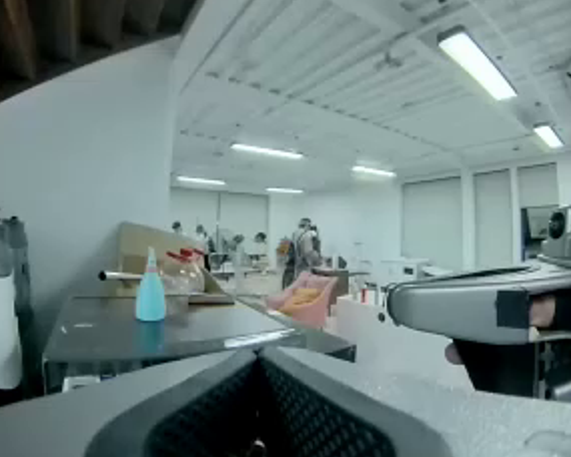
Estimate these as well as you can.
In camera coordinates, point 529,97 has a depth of 109.0 in.
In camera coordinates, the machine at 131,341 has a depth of 24.4 in.
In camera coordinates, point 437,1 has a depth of 64.2 in.
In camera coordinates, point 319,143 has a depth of 186.1 in.
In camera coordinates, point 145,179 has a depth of 75.8 in.
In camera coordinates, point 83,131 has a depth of 63.4 in.
